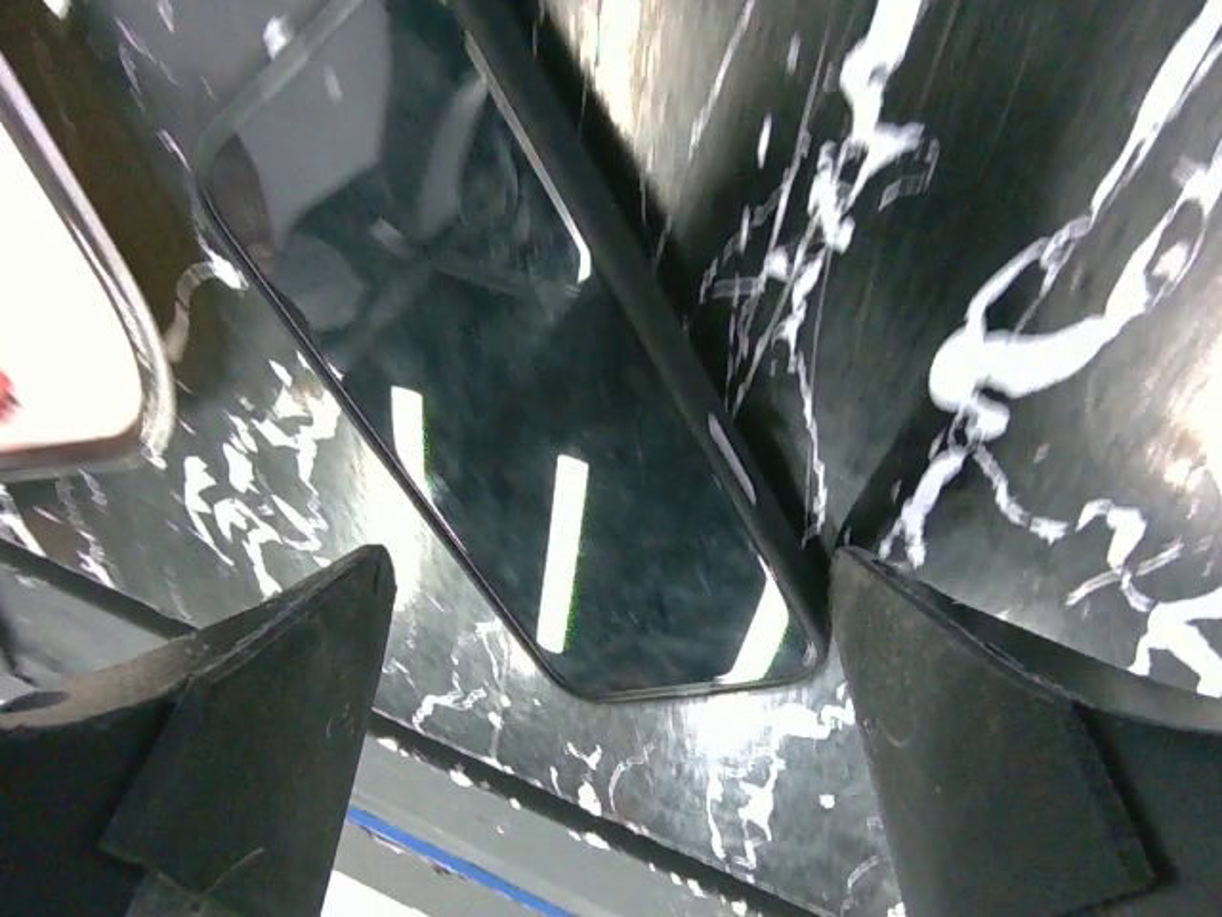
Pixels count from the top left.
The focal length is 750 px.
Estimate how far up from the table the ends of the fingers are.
0.7 inches
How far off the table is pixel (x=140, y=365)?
0.6 inches
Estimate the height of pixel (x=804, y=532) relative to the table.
0.0 inches
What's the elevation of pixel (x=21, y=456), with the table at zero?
0.6 inches
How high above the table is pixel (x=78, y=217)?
0.6 inches
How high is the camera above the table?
4.8 inches
